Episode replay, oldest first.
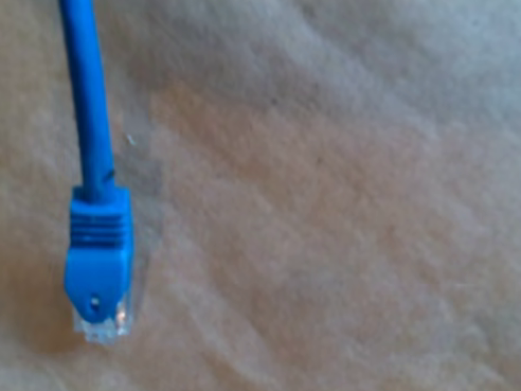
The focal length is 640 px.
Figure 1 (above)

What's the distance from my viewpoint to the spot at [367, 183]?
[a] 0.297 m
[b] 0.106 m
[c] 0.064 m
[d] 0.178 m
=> d
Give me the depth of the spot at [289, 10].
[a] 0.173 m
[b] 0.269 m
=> a
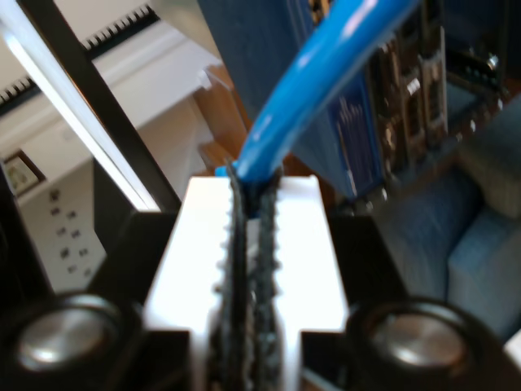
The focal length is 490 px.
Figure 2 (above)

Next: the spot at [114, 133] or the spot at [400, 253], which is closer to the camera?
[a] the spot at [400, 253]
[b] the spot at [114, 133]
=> b
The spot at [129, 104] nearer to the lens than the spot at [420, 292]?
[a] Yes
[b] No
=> b
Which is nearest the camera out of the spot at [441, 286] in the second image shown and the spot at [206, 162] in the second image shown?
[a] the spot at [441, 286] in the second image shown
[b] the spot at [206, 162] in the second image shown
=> a
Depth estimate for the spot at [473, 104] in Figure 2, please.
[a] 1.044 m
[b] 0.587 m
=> b
